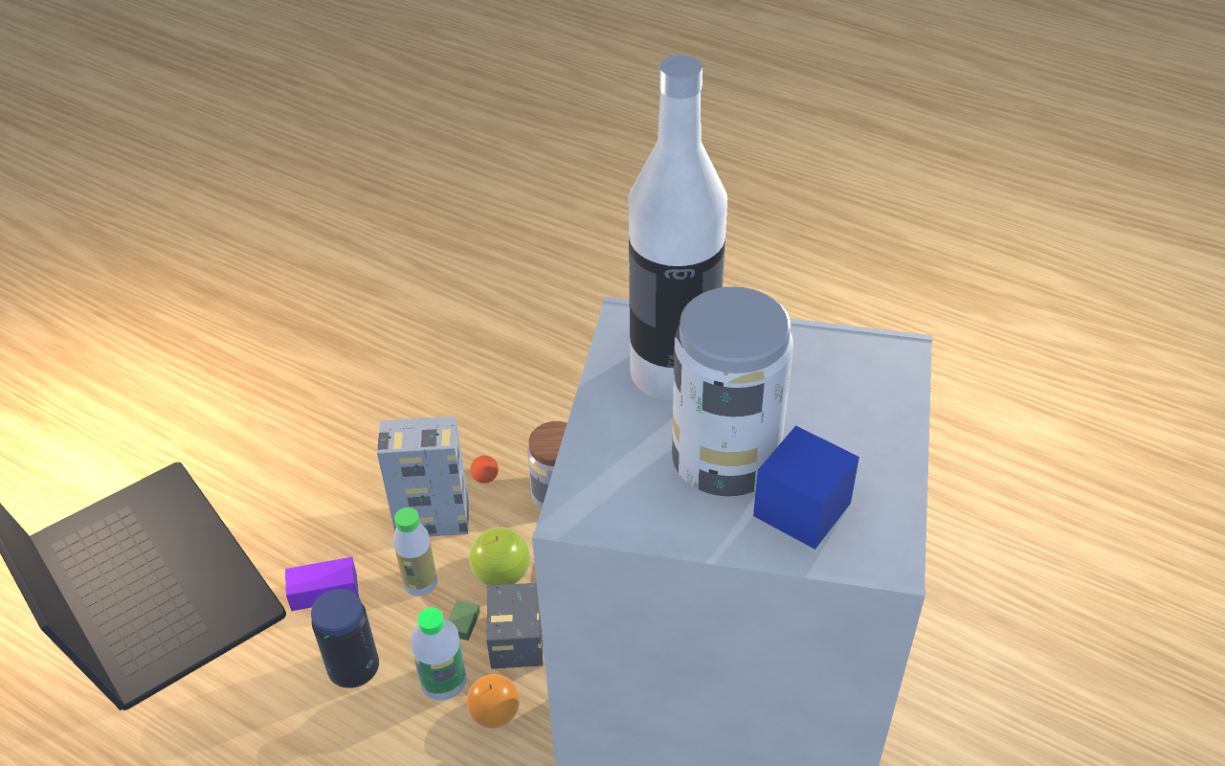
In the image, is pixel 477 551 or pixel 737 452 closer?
pixel 737 452

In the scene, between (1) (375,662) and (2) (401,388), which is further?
(2) (401,388)

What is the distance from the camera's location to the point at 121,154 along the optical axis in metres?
2.411

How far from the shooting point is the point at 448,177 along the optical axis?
234.2cm

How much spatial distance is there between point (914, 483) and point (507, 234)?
4.361 ft

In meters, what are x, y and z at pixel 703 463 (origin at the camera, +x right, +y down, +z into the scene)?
(0.070, 0.062, 0.977)

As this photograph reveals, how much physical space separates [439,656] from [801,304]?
35.13 inches

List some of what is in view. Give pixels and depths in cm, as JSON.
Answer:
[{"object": "bottle", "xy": [672, 229], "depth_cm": 94.6}, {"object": "jar", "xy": [345, 638], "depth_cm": 151.3}]

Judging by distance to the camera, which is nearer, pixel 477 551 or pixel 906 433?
pixel 906 433

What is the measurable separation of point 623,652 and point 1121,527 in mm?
972

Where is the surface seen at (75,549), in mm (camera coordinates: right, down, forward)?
(-737, 228, 1738)

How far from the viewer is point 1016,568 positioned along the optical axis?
1704mm

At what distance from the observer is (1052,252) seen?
2.162m

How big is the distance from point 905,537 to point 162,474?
122.7 cm

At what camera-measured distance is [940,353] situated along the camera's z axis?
1.994 meters

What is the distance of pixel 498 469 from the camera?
181.5 centimetres

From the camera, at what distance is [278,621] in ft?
5.461

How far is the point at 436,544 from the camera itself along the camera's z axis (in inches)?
68.86
